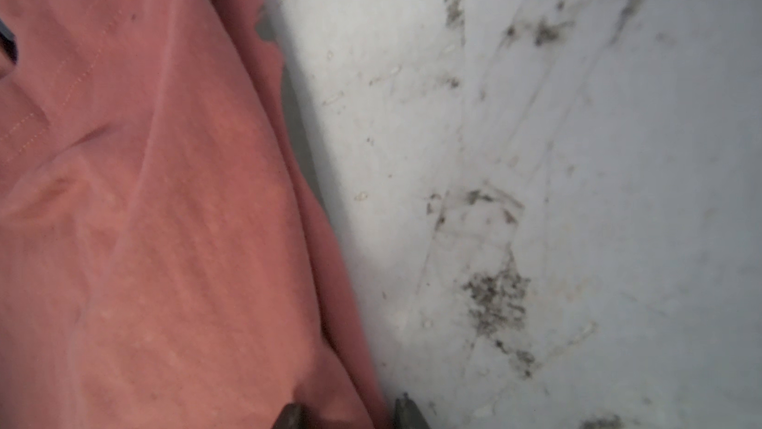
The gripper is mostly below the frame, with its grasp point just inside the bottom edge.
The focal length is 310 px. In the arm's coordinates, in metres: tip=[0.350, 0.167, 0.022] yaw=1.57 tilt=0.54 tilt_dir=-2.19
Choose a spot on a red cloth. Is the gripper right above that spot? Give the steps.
Red cloth: at (107, 182)
Where the gripper would land: (348, 422)
Gap right in the picture ~ -0.093 m
Gap up in the picture ~ 0.068 m
Picture right, in the arm's axes = (cos(yaw), sin(yaw)) = (cos(1.57), sin(1.57)) = (0.001, 1.000)
Picture up, in the arm's axes = (-sin(yaw), cos(yaw)) = (-1.000, 0.001)
Move = gap right * picture right + gap up * picture up = -0.093 * (0.001, 1.000) + 0.068 * (-1.000, 0.001) = (-0.068, -0.093) m
New position = tip + move = (0.350, 0.167) + (-0.068, -0.093) = (0.282, 0.074) m
Distance to move = sqrt((-0.068)**2 + (-0.093)**2) = 0.115 m
Lined up (within 0.02 m)? 0.115 >= 0.02, so no
